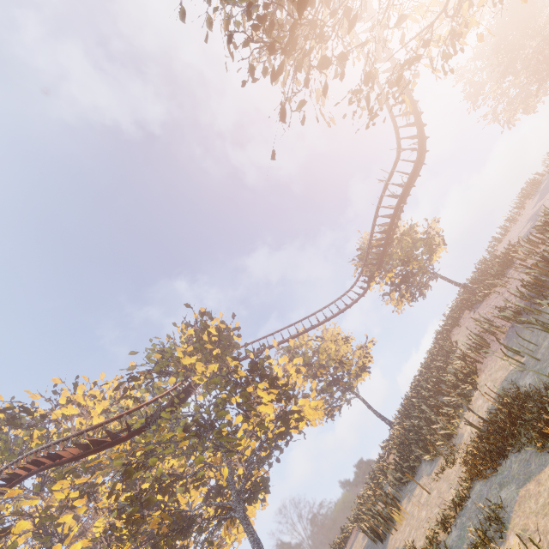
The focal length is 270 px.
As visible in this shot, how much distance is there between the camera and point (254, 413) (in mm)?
16531

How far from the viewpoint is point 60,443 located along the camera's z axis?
15586 mm

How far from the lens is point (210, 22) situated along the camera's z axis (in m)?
9.73

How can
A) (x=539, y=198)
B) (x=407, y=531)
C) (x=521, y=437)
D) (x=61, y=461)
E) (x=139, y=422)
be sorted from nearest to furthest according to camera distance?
(x=521, y=437), (x=407, y=531), (x=139, y=422), (x=61, y=461), (x=539, y=198)

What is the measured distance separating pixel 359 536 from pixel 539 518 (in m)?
20.9

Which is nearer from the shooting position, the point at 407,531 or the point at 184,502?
the point at 407,531

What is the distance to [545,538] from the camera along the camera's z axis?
459 centimetres

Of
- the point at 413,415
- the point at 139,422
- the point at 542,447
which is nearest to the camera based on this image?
the point at 542,447

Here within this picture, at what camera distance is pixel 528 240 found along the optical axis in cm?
1683

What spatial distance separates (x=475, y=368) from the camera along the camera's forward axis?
14.0 metres

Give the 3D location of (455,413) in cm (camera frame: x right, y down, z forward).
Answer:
(860, 660, 1307)

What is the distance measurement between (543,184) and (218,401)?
3817cm

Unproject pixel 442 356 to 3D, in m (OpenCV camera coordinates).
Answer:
(14.44, 7.06, 23.64)

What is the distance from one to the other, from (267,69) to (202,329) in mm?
19303

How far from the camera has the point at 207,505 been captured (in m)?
17.4

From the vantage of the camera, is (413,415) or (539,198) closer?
(413,415)

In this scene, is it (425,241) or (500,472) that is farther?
(425,241)

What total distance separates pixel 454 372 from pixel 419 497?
6209mm

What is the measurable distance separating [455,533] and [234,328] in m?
22.6

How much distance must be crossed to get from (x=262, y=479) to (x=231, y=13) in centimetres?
2926

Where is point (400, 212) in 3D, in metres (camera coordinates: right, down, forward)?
(10.14, -5.02, 22.16)

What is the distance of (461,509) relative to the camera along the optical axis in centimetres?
791

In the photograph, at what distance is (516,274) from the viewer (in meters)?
17.4
